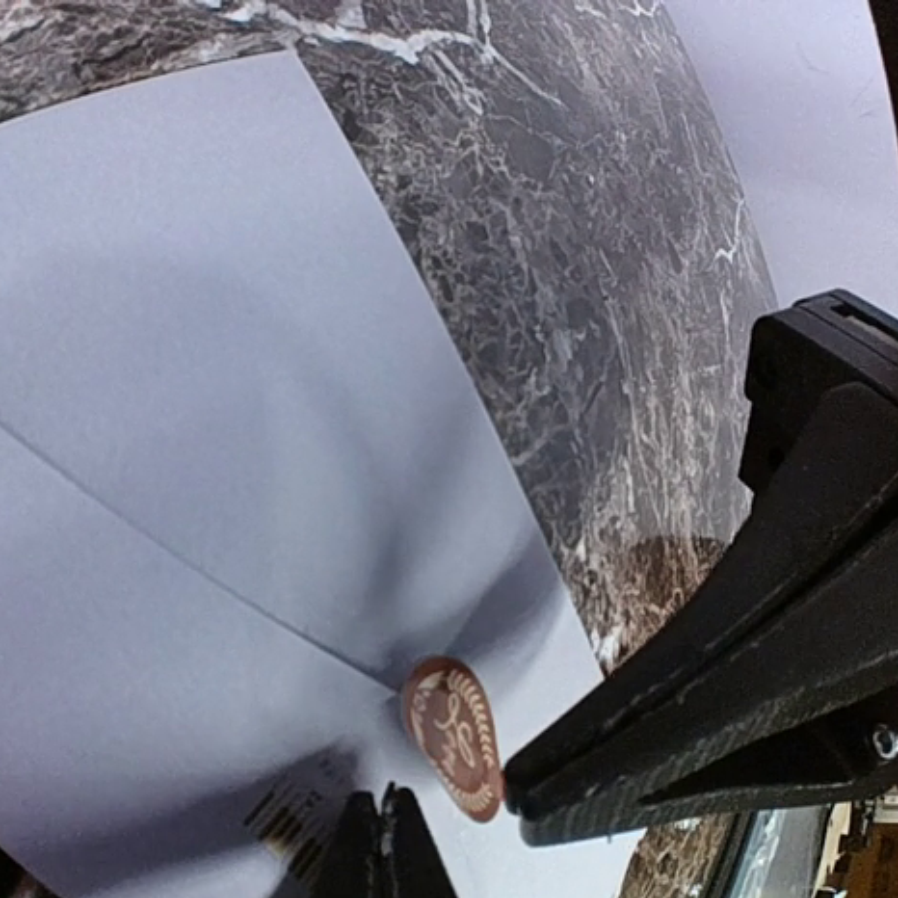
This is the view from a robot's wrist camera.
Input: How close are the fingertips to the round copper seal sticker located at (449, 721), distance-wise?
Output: 2.2 cm
